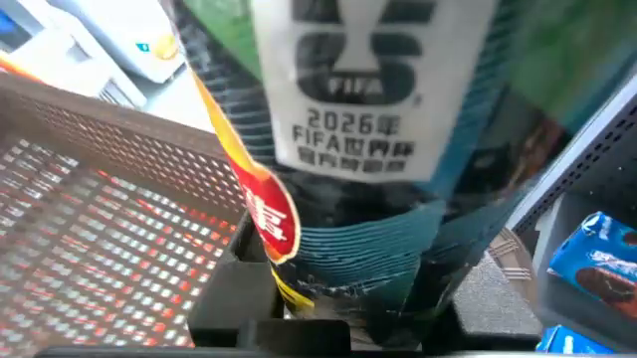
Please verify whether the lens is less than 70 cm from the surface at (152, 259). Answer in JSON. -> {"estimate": true}
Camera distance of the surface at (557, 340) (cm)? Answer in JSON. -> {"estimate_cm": 37.3}
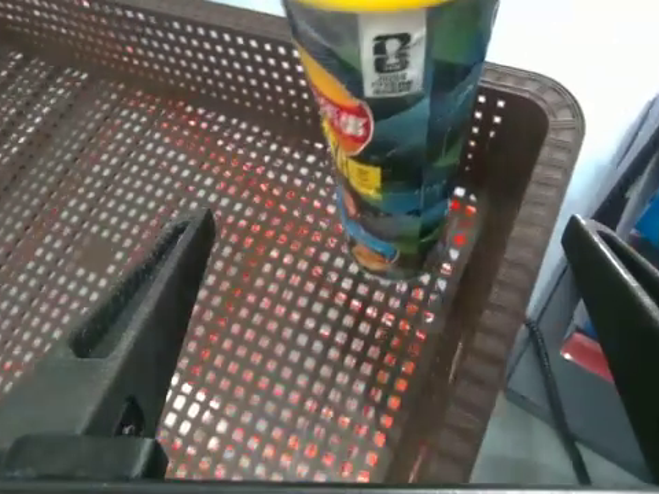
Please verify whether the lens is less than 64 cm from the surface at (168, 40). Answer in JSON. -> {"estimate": true}
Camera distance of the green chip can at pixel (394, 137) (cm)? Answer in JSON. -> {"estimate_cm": 13.8}
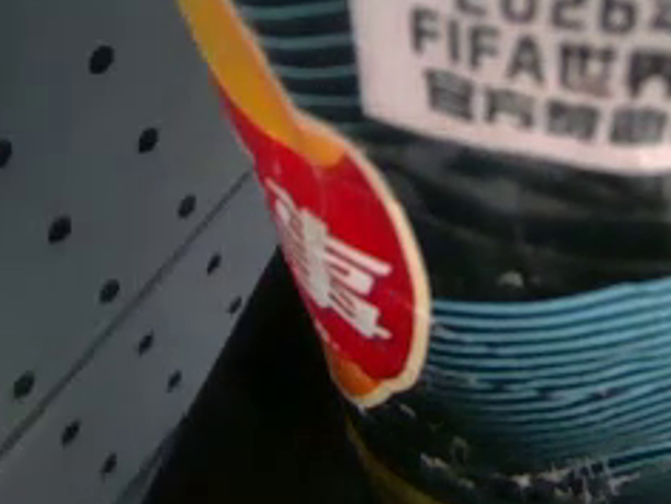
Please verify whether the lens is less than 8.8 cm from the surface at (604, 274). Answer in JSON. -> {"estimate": true}
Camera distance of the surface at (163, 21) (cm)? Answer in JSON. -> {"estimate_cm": 18.0}
